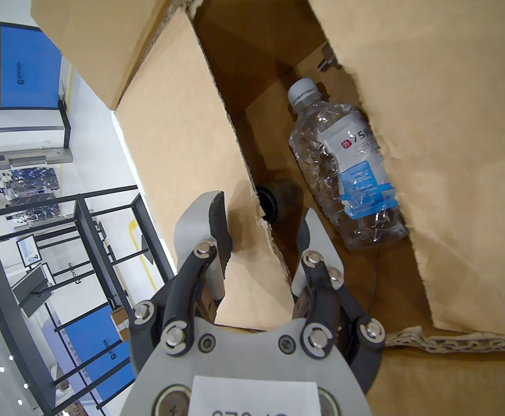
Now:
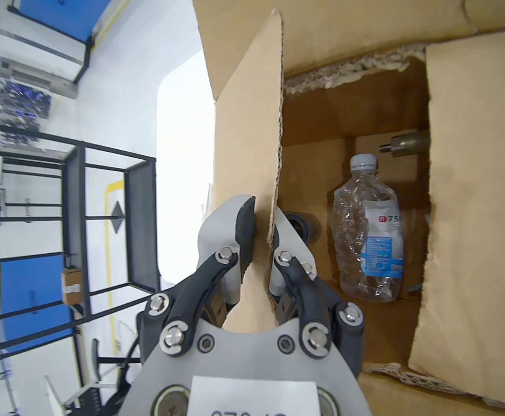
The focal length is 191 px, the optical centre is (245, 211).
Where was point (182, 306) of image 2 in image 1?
on the gripper
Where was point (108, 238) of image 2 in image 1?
[148, 271]
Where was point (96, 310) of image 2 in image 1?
hidden
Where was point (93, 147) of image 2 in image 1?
[90, 195]
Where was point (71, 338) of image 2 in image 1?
hidden
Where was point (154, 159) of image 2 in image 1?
hidden
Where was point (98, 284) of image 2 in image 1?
hidden
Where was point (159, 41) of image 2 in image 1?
hidden
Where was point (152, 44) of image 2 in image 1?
hidden
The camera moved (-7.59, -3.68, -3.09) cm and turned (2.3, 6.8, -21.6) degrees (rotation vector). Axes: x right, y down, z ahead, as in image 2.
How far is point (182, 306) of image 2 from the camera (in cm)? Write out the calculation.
Same point in image 1: it moves with the camera, so can't triangulate
Depth by eye ≈ 6.8 cm
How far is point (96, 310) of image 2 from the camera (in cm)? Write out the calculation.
Same point in image 1: hidden, so can't triangulate
Depth by eye ≈ 246.3 cm
